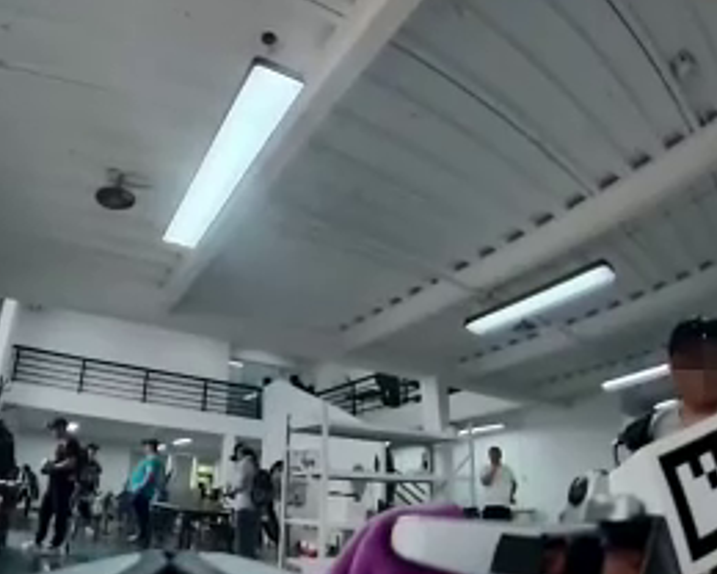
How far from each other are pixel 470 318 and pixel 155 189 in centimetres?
264.3

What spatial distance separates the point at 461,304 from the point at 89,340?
3544 mm

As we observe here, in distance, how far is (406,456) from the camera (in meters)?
4.540

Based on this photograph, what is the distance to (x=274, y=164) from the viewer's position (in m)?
2.020

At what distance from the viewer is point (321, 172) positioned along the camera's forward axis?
2.415 meters

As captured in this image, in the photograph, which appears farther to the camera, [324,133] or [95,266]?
[95,266]

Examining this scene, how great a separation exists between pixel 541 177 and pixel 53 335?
4.229 m

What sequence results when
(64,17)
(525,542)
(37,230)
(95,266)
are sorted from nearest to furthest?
(525,542), (64,17), (37,230), (95,266)

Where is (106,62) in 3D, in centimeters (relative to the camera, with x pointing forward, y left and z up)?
(150.4, 98.0, 103.4)

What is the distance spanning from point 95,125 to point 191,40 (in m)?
0.697

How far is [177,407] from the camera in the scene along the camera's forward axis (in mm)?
3822

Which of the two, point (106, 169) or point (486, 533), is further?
point (106, 169)

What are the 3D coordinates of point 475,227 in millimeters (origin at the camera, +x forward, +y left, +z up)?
(3046, -796, 400)

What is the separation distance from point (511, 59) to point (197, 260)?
2089 mm

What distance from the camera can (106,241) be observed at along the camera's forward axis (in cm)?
262.1

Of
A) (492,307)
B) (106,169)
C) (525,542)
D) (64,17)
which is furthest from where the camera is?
(492,307)

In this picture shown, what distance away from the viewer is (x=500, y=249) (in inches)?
130.06

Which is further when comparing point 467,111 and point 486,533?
point 467,111

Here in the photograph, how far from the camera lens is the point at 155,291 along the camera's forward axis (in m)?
3.269

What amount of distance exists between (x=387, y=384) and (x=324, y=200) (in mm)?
2785

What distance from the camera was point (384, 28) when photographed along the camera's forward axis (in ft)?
4.955

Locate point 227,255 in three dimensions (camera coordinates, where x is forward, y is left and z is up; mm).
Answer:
(3015, 938, 253)

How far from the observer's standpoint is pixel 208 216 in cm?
201.8
